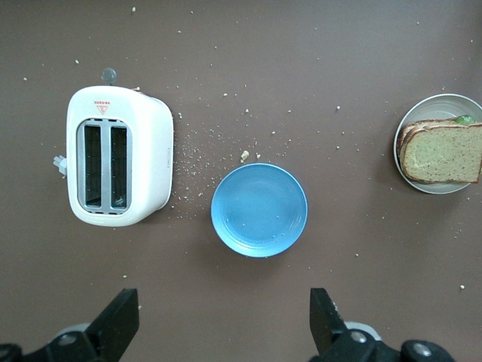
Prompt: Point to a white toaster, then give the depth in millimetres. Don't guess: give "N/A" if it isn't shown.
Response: 120,166, 471 mm

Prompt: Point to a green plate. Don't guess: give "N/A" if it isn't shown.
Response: N/A

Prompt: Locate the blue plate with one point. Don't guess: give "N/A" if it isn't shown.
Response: 259,210

